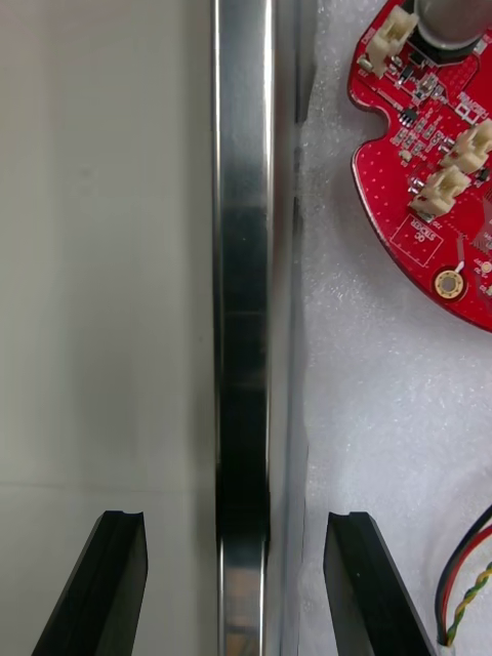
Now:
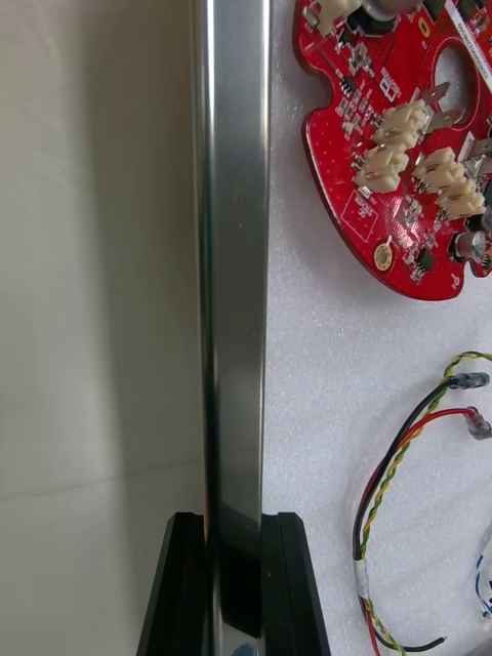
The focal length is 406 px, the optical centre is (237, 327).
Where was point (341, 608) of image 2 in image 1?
out of view
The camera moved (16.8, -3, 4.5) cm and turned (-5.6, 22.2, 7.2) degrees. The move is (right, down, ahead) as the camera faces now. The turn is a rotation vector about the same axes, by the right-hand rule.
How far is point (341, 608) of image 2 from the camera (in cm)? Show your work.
Match in image 1: out of view, so can't triangulate
Depth ≈ 20.8 cm
